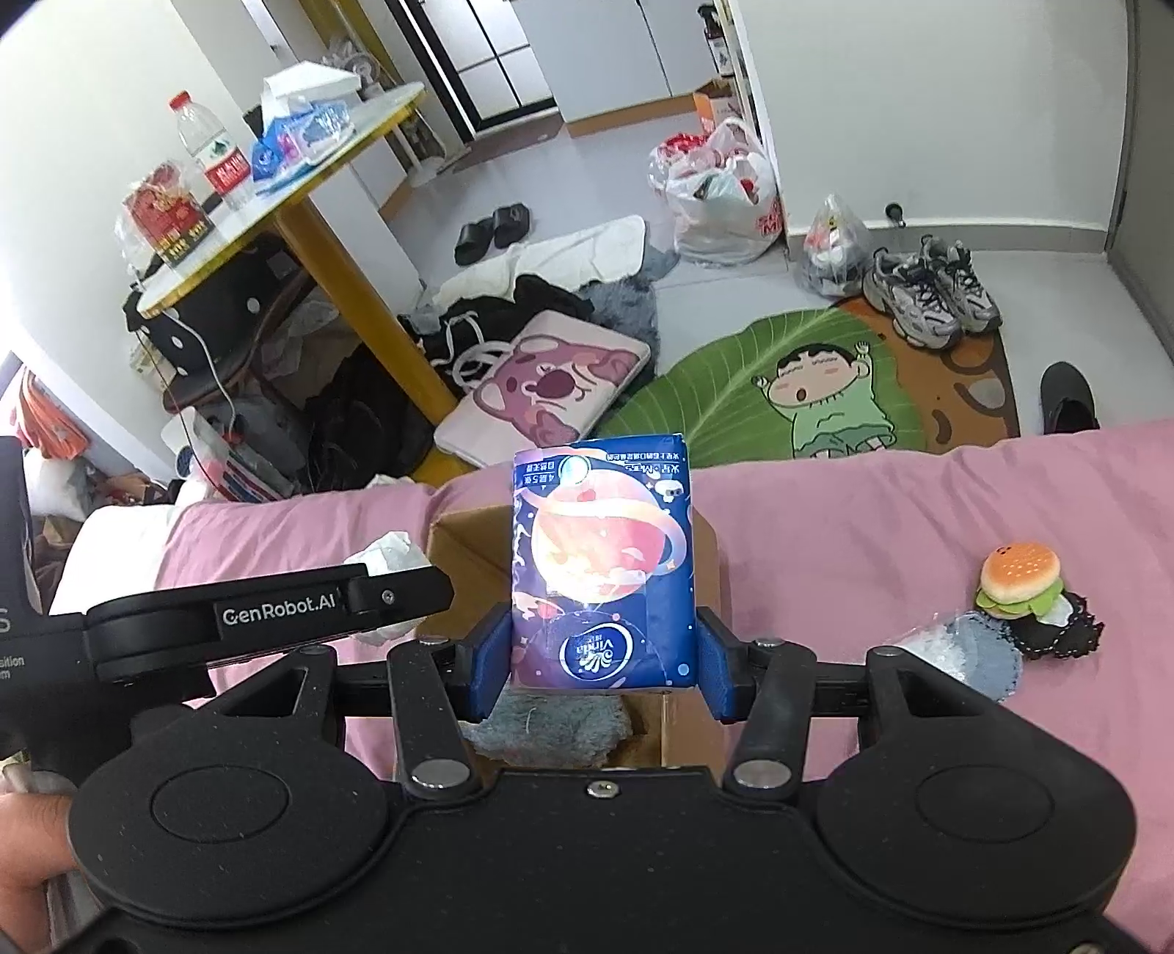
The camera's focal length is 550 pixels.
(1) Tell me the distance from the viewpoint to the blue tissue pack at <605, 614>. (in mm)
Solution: 125 millimetres
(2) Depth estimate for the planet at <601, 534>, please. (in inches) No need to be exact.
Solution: 5 inches
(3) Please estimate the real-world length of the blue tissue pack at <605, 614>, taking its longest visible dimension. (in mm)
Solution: 62 millimetres
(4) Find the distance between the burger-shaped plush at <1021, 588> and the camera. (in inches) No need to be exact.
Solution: 9 inches
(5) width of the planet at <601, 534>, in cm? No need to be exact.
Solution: 4 centimetres
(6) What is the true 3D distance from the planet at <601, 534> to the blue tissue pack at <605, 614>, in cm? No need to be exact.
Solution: 2 centimetres
